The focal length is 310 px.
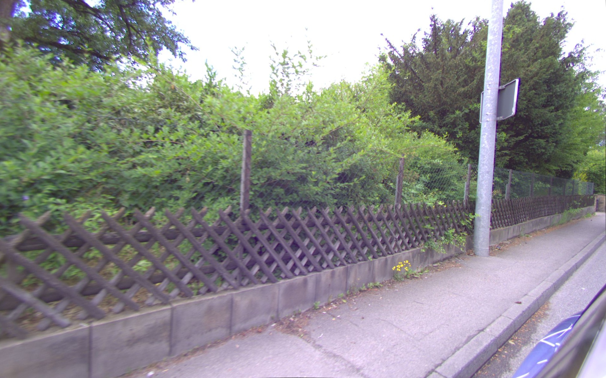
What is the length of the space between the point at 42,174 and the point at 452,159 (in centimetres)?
693

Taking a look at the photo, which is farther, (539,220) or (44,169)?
(539,220)

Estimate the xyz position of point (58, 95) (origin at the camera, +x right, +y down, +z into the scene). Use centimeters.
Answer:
(-218, -78, 284)

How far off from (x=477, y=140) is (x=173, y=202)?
8269 millimetres

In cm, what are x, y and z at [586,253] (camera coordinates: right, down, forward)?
(609, 140, 664)

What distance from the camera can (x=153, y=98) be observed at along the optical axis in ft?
13.9

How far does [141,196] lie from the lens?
3589mm

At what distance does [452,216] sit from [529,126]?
5283mm

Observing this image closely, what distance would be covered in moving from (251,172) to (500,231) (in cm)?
645

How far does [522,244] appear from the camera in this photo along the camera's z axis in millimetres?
7182

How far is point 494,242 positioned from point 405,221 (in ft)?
11.6

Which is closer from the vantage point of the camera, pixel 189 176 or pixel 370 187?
pixel 189 176

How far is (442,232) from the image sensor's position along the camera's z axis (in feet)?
17.7

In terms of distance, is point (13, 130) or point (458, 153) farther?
point (458, 153)

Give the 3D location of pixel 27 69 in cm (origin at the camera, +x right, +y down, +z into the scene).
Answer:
(-276, -114, 319)

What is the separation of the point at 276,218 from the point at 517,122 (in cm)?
1059

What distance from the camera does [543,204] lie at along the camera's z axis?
10.1 meters

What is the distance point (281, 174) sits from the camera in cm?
331

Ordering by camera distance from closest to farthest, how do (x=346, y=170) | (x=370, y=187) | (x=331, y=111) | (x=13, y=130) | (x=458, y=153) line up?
1. (x=13, y=130)
2. (x=331, y=111)
3. (x=346, y=170)
4. (x=370, y=187)
5. (x=458, y=153)

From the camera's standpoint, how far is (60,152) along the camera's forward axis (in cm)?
253

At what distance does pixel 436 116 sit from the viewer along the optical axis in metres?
7.87

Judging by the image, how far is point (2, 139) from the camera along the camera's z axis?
8.93 feet

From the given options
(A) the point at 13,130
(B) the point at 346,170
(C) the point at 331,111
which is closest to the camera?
(A) the point at 13,130
